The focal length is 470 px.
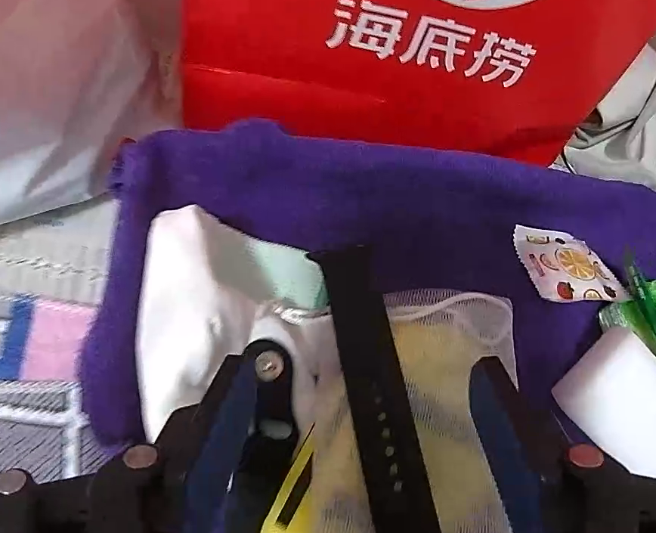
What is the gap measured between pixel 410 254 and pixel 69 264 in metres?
0.166

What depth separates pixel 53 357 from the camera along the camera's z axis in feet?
0.551

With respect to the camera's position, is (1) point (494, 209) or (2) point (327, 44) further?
(1) point (494, 209)

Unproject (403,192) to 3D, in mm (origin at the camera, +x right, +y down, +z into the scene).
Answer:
(38, -37, 231)

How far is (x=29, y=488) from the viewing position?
66 mm

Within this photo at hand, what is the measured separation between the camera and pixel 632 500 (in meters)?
0.057

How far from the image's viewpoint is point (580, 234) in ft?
0.867

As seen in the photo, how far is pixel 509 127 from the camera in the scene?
23.0 centimetres

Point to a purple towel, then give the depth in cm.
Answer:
(446,206), 24.1 cm

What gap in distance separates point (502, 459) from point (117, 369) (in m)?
0.119

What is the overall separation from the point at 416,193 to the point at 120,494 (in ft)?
0.654

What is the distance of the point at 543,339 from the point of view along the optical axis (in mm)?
227

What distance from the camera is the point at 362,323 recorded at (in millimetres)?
170

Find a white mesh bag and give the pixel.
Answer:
(446, 366)

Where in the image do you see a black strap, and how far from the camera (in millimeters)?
(377, 403), 153 millimeters

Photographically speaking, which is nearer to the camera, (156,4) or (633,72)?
(156,4)

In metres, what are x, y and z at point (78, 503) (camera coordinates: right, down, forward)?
(-0.048, 0.045, 0.071)

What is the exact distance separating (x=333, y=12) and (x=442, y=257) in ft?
0.432

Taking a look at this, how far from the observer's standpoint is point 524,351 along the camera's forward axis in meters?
0.220

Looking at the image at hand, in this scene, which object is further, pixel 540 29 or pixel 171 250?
pixel 540 29
